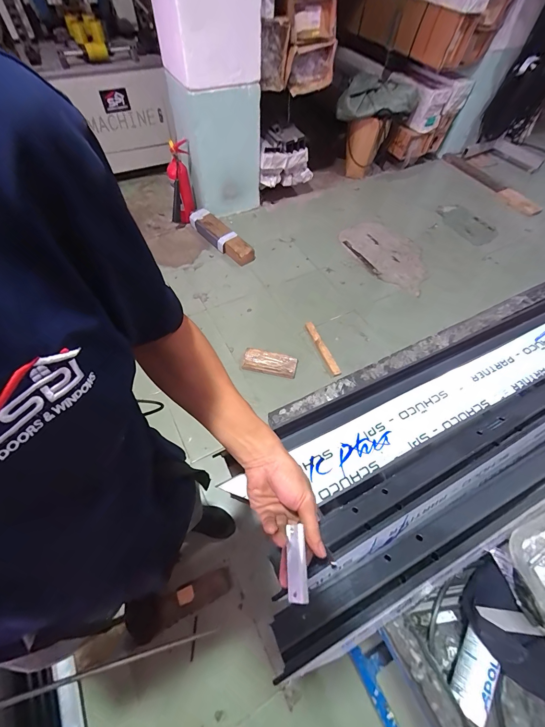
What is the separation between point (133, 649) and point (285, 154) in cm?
279.6

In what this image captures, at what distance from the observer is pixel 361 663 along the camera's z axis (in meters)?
0.904

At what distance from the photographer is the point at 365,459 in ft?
1.684

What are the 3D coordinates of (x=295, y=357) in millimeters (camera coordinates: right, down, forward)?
(125, -33, 1676)

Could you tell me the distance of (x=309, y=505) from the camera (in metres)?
0.372

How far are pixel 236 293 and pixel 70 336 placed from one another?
6.154 ft

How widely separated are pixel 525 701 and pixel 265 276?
1.959 m

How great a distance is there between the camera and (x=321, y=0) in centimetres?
176.3

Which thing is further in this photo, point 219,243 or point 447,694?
point 219,243

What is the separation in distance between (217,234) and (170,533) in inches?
79.97

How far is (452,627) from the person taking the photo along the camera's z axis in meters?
0.532

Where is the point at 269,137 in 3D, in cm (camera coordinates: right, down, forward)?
(-2.2, -158.9, 214.8)

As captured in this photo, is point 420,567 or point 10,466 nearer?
point 10,466

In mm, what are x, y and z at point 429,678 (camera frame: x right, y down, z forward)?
(218, 437, 425)

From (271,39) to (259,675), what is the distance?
116.98 inches

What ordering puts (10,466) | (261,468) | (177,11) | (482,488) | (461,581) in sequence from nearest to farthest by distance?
(10,466) < (261,468) < (482,488) < (461,581) < (177,11)

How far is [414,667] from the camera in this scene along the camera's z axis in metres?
0.431

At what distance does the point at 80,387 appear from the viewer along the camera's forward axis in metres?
0.197

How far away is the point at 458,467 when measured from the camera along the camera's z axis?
51.8cm

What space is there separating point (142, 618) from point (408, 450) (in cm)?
112.1

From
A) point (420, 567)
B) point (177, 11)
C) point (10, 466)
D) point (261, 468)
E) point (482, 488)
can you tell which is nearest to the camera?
point (10, 466)

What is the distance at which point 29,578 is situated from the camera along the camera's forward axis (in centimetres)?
23.9

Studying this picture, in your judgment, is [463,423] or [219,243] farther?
[219,243]
